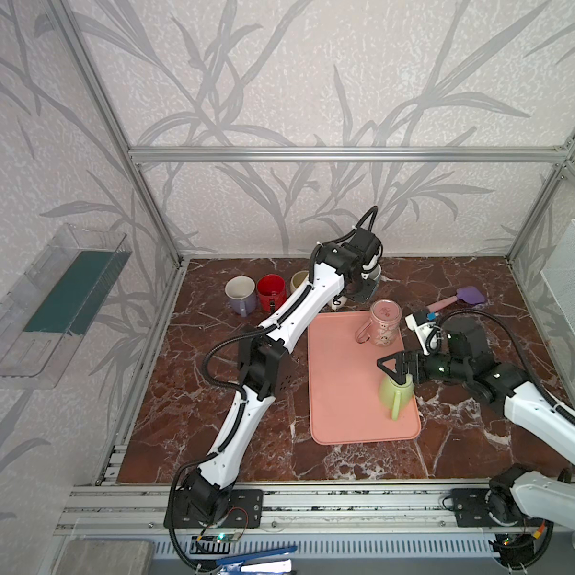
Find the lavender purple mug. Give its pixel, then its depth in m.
(240, 290), 1.061 m
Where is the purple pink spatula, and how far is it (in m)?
(471, 294), 1.140 m
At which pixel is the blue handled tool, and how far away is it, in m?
(278, 561), 0.687 m
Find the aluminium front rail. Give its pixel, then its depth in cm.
(358, 522), 74.5 cm
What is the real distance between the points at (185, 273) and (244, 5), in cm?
78.5
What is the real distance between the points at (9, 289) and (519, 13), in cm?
114.4
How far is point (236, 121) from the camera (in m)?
0.92
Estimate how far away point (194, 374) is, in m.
0.96
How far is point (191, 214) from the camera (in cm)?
114.1
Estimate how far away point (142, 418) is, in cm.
88.1
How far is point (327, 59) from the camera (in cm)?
81.3
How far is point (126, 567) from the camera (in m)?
0.67
